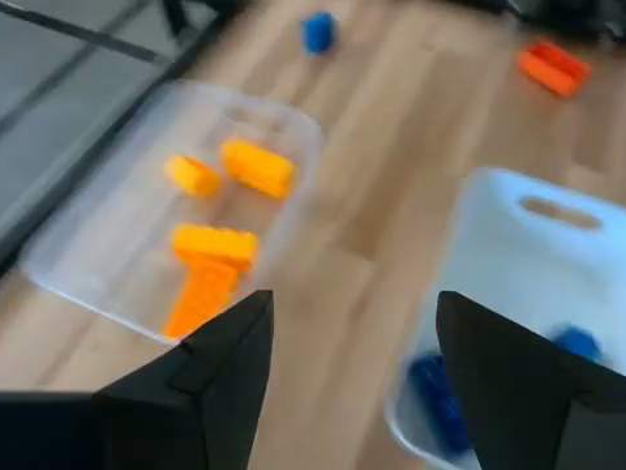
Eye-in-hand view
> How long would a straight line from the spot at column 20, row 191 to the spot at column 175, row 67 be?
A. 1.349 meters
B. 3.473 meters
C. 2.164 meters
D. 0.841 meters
A.
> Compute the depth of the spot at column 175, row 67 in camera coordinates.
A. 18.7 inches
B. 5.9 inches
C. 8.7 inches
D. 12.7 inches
A.
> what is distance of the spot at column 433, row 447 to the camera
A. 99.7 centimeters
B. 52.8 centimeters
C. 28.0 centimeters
C.
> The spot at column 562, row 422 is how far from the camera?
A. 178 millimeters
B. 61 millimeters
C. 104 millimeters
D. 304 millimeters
B.
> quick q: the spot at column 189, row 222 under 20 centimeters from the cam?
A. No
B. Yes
A.
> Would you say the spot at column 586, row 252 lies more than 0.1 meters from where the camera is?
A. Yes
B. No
A.
